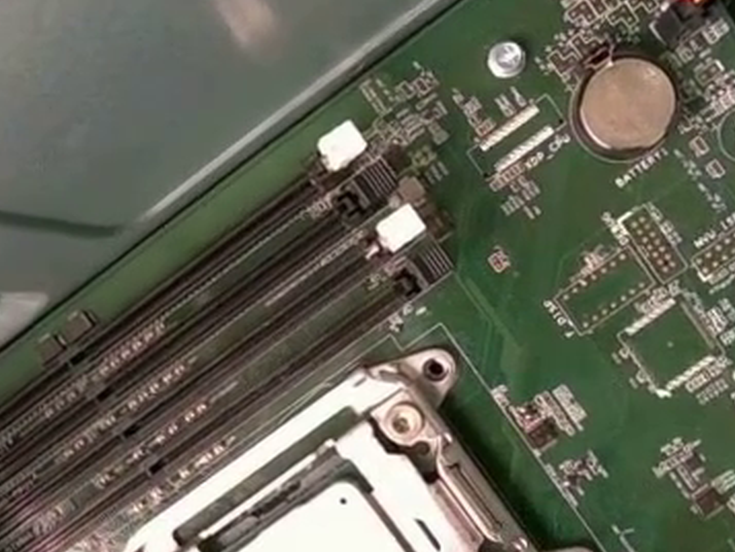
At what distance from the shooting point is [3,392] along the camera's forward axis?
19.3 cm

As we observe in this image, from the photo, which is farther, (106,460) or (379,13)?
(106,460)

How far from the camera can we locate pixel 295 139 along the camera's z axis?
7.32 inches

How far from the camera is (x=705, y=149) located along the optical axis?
0.178 metres

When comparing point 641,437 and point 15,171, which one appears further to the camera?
point 641,437

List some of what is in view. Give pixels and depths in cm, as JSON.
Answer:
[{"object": "green board", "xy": [725, 443], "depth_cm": 17.7}, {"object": "cpu cover", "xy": [427, 495], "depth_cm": 17.6}]

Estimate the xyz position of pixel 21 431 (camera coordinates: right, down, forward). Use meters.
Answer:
(-0.082, 0.037, 0.192)

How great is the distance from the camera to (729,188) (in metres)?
0.178

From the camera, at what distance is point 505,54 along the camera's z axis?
182mm

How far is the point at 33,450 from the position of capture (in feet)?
0.625

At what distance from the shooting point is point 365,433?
0.582 feet

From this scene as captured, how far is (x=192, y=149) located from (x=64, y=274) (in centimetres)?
4.2

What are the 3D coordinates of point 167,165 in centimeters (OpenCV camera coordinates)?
(-4.0, -2.2, 16.6)

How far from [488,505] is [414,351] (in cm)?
3.8

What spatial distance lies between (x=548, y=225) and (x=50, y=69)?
111 mm

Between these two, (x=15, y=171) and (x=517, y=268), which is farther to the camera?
(x=517, y=268)

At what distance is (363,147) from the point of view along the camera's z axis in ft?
0.551
